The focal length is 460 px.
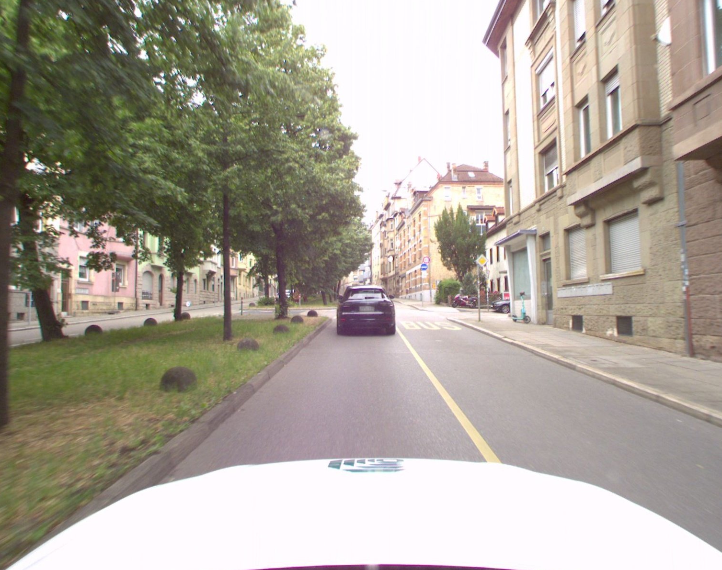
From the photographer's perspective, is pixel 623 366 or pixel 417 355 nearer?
pixel 623 366

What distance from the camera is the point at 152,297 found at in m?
39.8

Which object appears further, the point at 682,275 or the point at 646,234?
the point at 646,234

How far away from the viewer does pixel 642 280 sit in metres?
11.1

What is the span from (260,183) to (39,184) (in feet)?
17.9

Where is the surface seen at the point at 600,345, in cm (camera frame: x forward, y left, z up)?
(1147, -589, -147)

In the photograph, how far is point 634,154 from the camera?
10.5m

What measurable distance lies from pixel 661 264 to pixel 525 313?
8156mm

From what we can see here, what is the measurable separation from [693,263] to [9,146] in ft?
37.1

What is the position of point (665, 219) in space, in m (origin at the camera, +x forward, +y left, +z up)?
(10.25, -6.69, 1.43)

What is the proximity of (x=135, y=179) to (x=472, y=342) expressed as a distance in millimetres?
9801

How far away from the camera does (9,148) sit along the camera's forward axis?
15.3 feet

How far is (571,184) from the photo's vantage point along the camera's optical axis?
13.7 meters

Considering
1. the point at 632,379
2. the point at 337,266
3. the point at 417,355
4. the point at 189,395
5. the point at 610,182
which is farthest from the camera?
the point at 337,266

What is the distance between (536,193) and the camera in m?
17.8

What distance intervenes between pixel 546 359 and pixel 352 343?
499 cm

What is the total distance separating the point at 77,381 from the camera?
6459mm

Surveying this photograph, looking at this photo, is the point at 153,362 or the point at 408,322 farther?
the point at 408,322

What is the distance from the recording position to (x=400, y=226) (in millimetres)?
69503

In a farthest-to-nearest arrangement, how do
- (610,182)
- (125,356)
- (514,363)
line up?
(610,182), (514,363), (125,356)

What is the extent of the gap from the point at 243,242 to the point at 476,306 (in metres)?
23.6

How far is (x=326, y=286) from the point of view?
1511 inches

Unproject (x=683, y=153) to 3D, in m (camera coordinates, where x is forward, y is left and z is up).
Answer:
(8.40, -5.82, 2.34)
